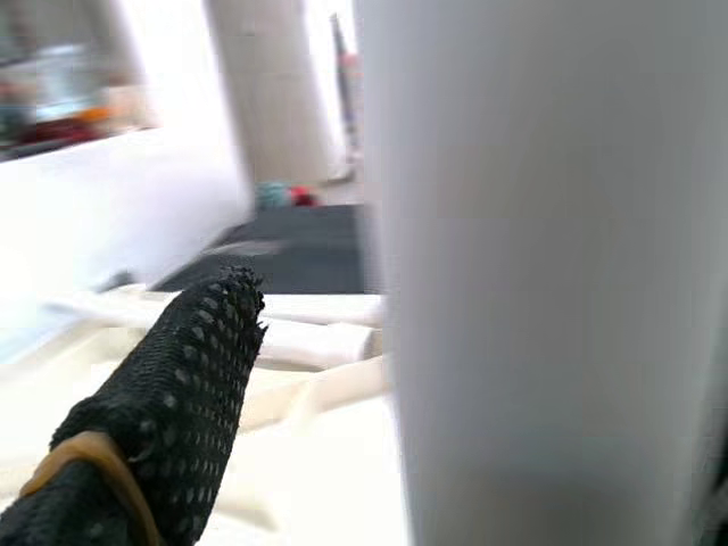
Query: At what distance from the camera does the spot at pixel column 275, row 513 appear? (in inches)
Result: Estimated at 9.2 in.
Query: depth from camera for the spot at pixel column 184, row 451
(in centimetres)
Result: Looks like 6.0 cm.
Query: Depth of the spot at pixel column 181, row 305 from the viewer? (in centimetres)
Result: It's about 7.7 cm away.
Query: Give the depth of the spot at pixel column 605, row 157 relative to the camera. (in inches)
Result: That's 2.5 in.
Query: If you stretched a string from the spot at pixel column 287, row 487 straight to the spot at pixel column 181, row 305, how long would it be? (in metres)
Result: Looks like 0.212 m.
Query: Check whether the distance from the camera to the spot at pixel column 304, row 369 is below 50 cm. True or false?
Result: true
